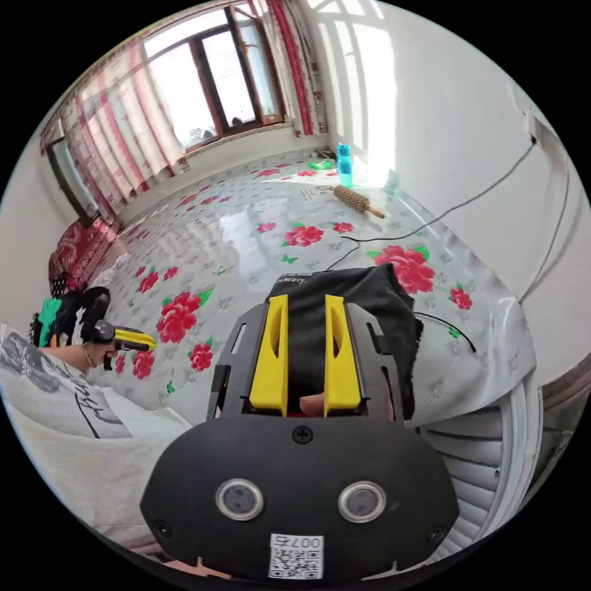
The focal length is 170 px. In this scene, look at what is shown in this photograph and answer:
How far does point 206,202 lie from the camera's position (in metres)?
1.132

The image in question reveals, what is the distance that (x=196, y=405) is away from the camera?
0.396 metres

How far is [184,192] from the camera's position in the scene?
1448 millimetres

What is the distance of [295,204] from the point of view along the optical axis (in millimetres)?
871

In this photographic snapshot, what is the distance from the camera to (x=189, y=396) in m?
0.412

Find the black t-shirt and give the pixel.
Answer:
[373, 293]

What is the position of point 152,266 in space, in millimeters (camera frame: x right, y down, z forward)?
(-832, -206, 806)

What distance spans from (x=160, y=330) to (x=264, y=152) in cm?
183.6

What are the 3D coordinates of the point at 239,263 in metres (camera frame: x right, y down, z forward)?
(-0.220, -0.152, 0.671)

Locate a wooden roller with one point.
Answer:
[357, 200]

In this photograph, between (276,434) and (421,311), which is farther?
(421,311)

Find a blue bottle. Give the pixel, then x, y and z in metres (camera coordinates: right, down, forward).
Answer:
(345, 163), at (0.276, -0.745, 0.739)

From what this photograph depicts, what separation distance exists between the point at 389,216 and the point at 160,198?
233.5 cm

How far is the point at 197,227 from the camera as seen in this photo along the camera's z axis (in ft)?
3.024

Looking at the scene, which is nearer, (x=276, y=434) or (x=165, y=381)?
(x=276, y=434)

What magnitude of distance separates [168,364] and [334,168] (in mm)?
1627

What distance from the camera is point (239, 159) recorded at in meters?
1.383

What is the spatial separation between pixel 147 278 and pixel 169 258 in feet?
0.569

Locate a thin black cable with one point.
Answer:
(380, 238)

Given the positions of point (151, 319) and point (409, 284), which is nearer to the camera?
point (409, 284)

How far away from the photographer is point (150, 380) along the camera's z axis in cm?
44.8

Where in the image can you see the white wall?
(443, 123)
